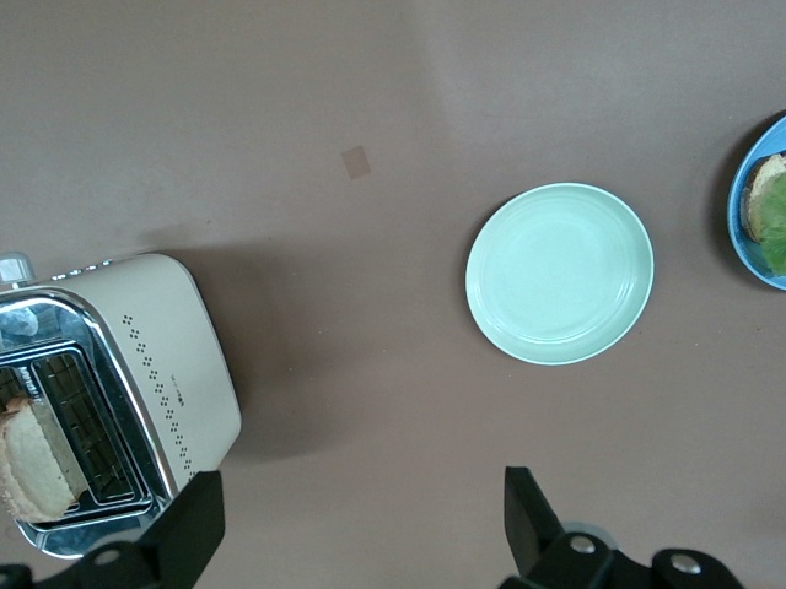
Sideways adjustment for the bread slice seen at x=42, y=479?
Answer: 27.6 centimetres to the left or so.
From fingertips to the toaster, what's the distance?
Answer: Looks like 30.6 centimetres.
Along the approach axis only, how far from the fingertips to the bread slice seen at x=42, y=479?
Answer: Around 20.8 centimetres to go.
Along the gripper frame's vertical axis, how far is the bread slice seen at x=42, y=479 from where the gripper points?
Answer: Offset is 10.1 centimetres down.
